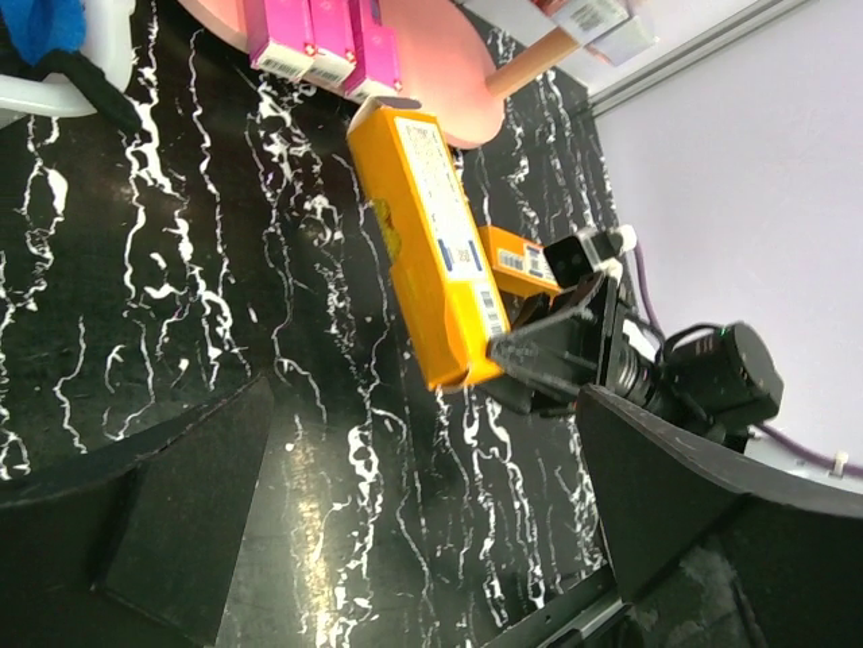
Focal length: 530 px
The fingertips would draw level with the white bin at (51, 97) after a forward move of 13 centimeters.
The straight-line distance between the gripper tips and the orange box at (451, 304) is 18 centimeters.
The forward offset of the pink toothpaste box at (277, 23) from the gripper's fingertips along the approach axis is 32 centimeters.
